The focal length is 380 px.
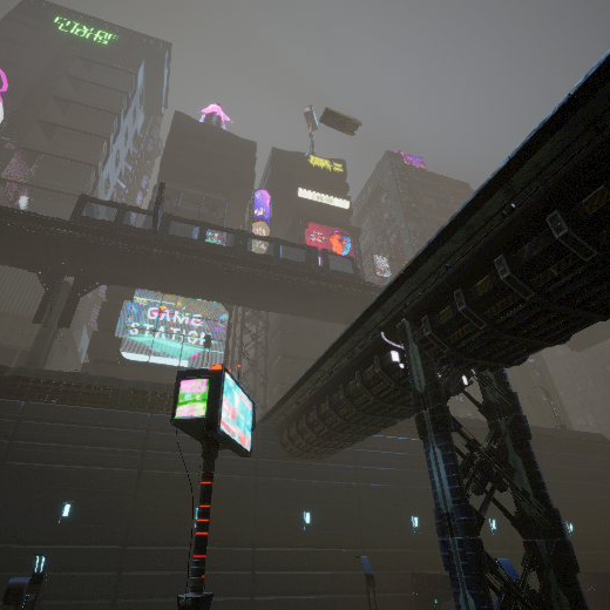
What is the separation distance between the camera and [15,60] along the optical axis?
169ft

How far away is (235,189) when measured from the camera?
1940 inches

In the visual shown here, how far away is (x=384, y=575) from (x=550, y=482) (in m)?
14.6

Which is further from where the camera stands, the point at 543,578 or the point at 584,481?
the point at 584,481

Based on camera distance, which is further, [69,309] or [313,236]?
[313,236]

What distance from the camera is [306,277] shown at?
3014cm

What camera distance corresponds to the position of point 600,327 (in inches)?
1696

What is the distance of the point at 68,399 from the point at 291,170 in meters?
43.1

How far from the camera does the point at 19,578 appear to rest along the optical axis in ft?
40.0

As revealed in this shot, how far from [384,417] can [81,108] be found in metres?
61.0

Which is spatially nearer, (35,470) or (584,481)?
(35,470)

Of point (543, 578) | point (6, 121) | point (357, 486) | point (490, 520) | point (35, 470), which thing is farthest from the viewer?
point (6, 121)

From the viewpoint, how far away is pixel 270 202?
4818cm

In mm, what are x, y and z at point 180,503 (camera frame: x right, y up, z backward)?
(-6220, -9806, -18235)

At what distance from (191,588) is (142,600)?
1199 cm

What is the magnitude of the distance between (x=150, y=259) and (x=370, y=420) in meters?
19.1

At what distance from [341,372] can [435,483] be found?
5489 mm

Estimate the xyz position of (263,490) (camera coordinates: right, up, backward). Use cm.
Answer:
(-226, -980, -1982)

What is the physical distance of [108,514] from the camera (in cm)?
1692

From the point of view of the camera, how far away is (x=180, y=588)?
53.9 ft

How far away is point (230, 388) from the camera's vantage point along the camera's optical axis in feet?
29.1

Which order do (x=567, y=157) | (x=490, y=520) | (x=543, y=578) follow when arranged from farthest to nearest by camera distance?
(x=490, y=520)
(x=543, y=578)
(x=567, y=157)

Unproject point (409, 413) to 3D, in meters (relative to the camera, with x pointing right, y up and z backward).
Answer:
(3.92, -4.09, -14.60)
